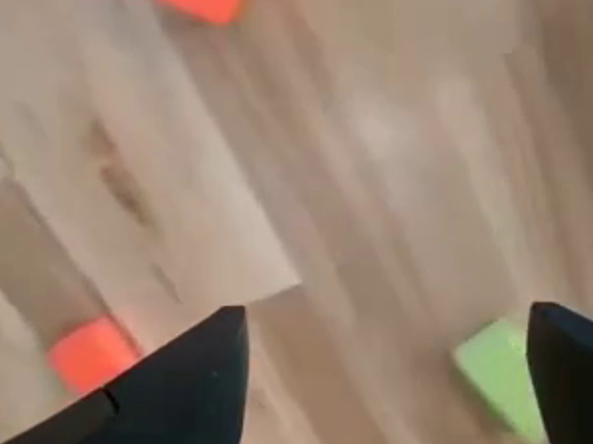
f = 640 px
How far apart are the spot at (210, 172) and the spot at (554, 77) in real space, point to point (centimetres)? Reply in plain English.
The vector from the spot at (210, 172) to the spot at (554, 77) has a length of 15cm.

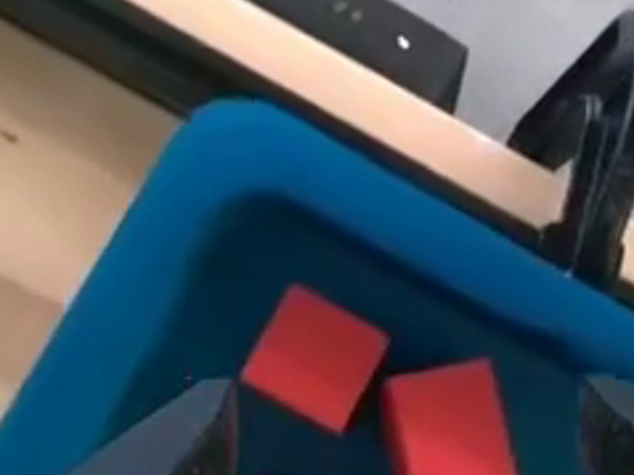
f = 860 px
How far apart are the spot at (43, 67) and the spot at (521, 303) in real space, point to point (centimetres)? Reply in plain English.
The vector from the spot at (43, 67) to the spot at (521, 303) has a length of 17cm.

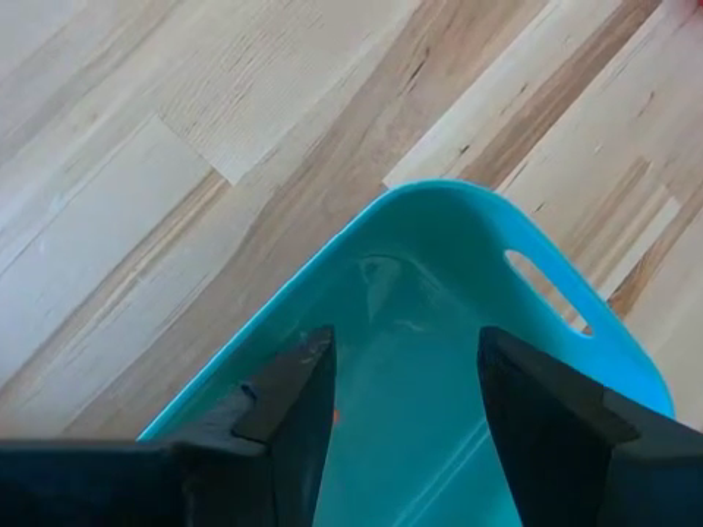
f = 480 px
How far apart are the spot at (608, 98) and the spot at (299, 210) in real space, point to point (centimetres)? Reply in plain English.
The vector from the spot at (608, 98) to the spot at (299, 210) has a length of 17cm.

